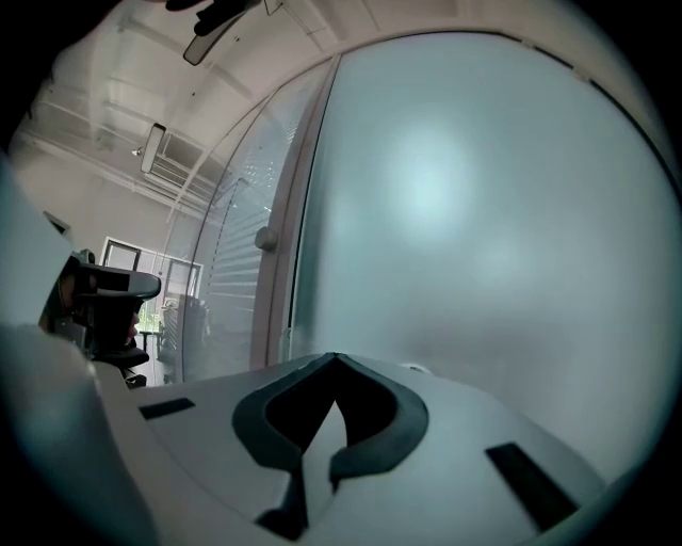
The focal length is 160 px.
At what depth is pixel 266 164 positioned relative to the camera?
0.323 m

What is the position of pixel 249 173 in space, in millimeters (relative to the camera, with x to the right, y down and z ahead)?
(-241, -268, 360)

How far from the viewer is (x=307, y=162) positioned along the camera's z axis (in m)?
0.226

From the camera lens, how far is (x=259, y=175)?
0.327 meters

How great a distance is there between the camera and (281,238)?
0.653 ft

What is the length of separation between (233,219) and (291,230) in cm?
24.9

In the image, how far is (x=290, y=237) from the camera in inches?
7.69

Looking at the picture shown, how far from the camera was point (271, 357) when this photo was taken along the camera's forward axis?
17.1cm

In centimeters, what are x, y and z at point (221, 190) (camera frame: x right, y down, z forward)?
(-40.2, -28.1, 43.9)

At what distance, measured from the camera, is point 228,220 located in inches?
13.77

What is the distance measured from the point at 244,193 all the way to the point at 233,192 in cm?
7.9

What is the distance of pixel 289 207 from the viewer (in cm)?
21.0

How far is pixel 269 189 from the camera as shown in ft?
0.944

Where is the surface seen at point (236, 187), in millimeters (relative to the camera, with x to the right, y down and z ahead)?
(-295, -245, 381)
